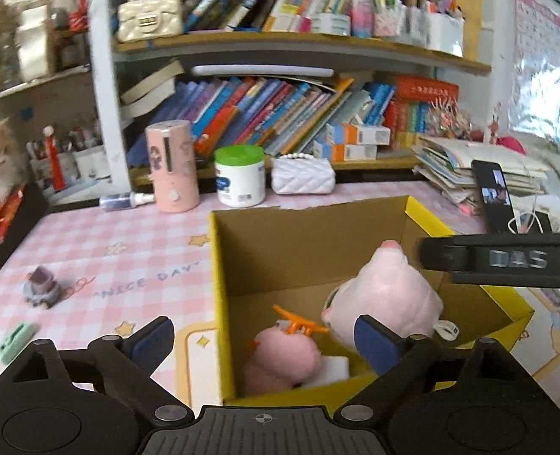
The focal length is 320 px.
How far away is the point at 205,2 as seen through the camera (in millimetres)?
513

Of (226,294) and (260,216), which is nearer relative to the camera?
(260,216)

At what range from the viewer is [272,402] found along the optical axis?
147 millimetres

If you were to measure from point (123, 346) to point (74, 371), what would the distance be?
0.77 inches

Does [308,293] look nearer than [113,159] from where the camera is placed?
Yes

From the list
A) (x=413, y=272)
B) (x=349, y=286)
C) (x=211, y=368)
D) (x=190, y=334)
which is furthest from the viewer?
(x=190, y=334)

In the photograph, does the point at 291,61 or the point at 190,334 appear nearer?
the point at 190,334

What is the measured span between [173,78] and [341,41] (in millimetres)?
353

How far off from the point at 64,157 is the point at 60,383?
85.7cm

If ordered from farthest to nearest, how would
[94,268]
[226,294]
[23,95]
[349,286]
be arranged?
[23,95] → [94,268] → [226,294] → [349,286]

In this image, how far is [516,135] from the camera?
1067mm

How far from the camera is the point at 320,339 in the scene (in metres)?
0.318

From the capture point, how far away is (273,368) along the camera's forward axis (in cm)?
23.0

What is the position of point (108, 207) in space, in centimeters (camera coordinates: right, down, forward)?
(-34.5, -4.3, 57.5)

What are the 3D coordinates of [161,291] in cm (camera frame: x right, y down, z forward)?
(-15.2, 8.1, 38.3)

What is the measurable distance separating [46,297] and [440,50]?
2.918 feet

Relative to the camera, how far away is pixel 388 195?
2.142 ft

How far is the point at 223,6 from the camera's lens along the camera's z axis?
1.760 ft

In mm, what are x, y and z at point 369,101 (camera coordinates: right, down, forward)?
(222, -310, 719)

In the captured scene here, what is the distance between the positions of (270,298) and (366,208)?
0.512ft

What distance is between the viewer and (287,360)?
0.231 meters

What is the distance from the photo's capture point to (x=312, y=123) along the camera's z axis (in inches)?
27.96

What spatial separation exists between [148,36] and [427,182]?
701mm
